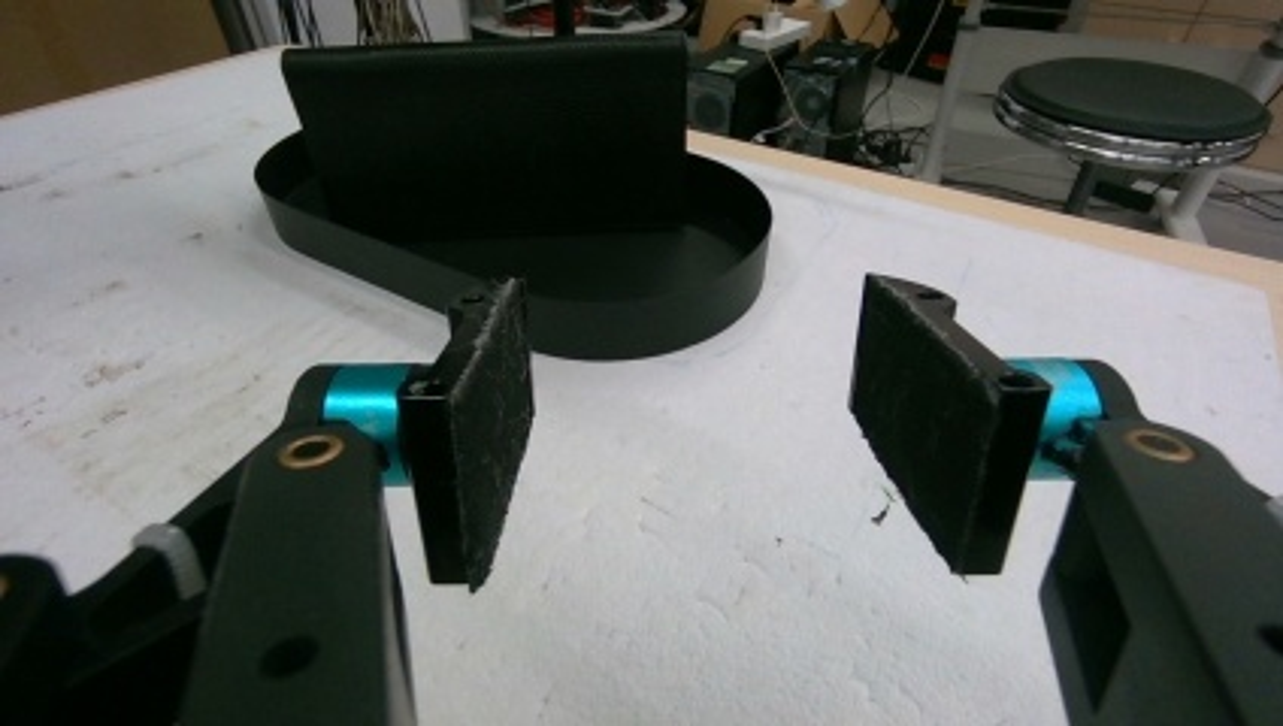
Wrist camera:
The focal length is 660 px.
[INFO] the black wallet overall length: 18 centimeters
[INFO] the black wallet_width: 9 centimeters
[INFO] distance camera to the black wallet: 32 centimeters
